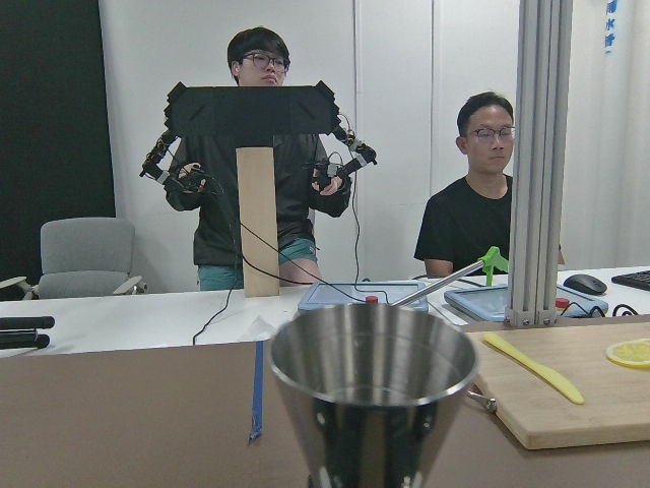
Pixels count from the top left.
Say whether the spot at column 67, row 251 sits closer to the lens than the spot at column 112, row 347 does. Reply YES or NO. NO
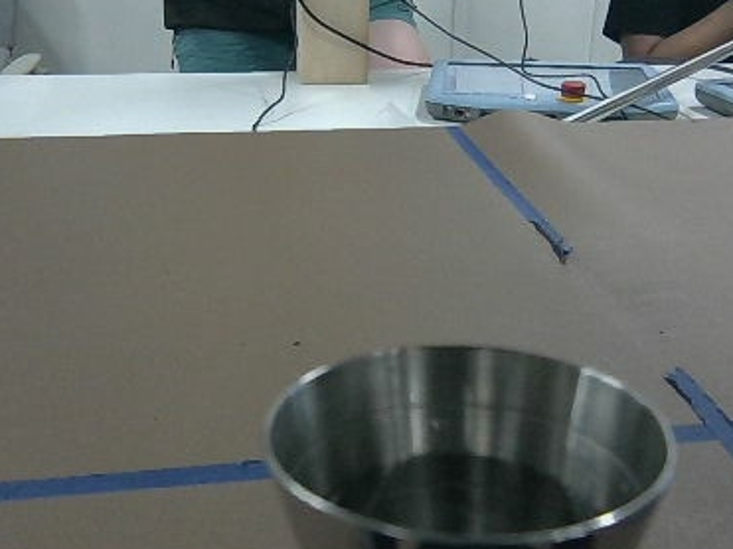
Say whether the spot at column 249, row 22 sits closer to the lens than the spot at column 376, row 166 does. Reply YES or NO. NO
